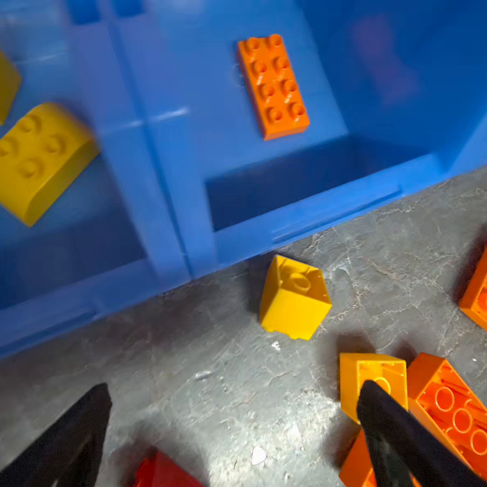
Panning a tight window horizontally from the orange brick at <270, 80> toward the yellow lego at <35, 161>: is that a pan to the right or left? left
Reading the image from right to left, which do you come to first, the yellow lego at <35, 161> or the yellow brick at <295, 298>? the yellow brick
Which side of the photo, top or bottom, should a crop start from so that the yellow brick at <295, 298> disappears before the orange brick at <270, 80>? bottom
